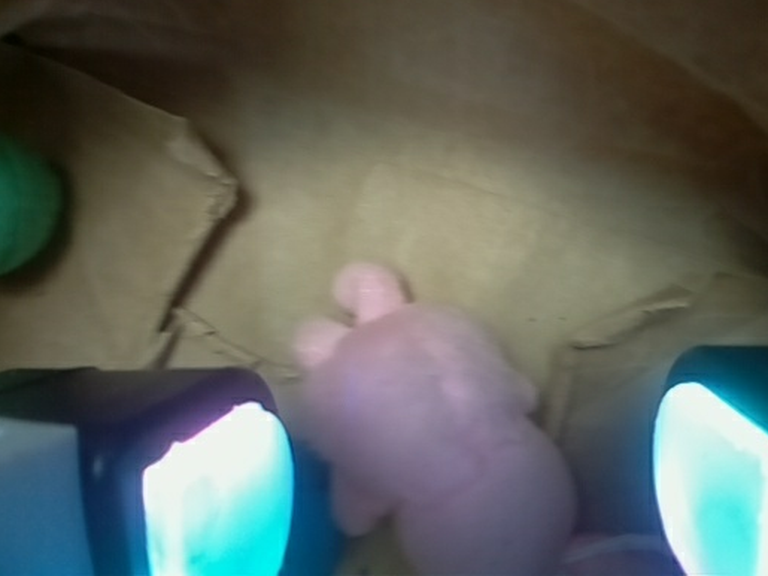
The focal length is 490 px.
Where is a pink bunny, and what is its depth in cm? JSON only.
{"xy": [425, 433], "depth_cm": 9.0}
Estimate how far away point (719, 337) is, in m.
0.12
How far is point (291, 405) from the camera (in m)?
0.13
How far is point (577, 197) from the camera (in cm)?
12.9
